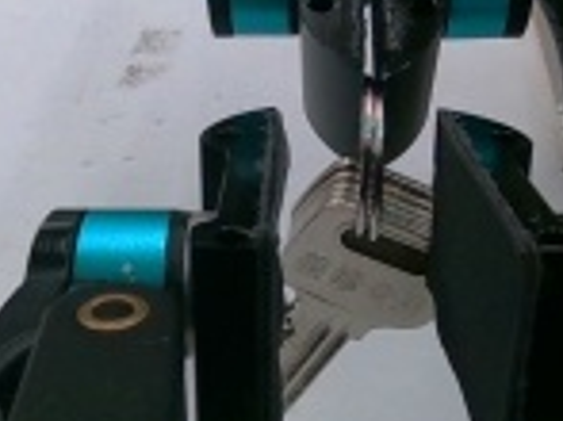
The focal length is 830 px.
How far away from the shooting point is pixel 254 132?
104 mm

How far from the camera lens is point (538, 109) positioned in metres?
0.430

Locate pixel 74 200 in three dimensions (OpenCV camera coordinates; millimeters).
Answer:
(-90, -5, 363)

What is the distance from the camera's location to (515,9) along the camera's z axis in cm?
13.6

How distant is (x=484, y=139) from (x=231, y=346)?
0.041 meters

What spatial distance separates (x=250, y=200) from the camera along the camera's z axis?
0.088 m

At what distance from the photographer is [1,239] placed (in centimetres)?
34.7

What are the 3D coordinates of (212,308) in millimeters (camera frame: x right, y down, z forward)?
(-7, 9, 82)

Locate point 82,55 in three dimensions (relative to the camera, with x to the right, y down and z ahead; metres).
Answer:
(-0.104, -0.082, 0.430)

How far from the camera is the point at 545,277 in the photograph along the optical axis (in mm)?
76

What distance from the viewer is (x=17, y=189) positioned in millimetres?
365

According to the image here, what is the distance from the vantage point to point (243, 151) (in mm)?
99

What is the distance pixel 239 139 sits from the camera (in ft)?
0.337
